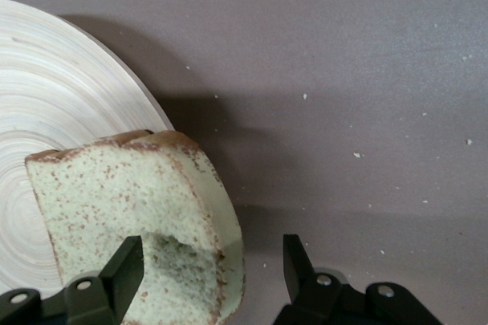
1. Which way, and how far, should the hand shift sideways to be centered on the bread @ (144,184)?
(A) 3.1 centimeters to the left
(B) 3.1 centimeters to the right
(A)
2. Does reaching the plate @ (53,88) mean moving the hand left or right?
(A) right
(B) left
(B)
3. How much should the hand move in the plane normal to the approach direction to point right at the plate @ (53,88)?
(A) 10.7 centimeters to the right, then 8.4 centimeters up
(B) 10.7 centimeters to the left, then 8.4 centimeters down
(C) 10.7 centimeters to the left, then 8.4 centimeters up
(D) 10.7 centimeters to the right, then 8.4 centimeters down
(C)
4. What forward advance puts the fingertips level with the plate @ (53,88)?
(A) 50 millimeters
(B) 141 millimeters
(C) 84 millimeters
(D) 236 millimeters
(A)
